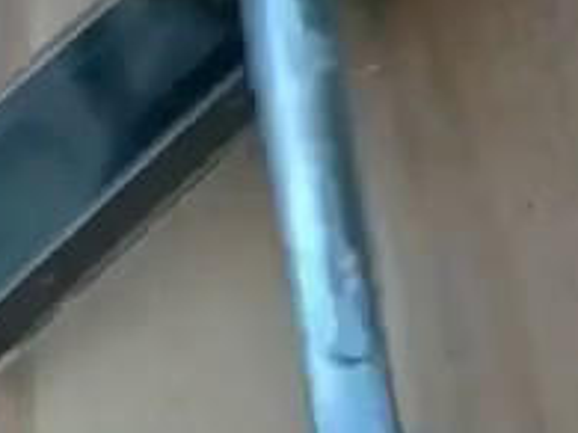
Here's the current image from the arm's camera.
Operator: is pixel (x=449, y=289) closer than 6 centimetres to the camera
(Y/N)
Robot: N.
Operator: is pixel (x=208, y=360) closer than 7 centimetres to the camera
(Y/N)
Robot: N.
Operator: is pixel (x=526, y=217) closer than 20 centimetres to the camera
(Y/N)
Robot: Y.
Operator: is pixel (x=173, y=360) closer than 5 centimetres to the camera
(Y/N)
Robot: N.
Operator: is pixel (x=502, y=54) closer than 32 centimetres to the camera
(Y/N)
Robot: Y.
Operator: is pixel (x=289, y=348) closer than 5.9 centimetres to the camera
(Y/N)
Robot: N.
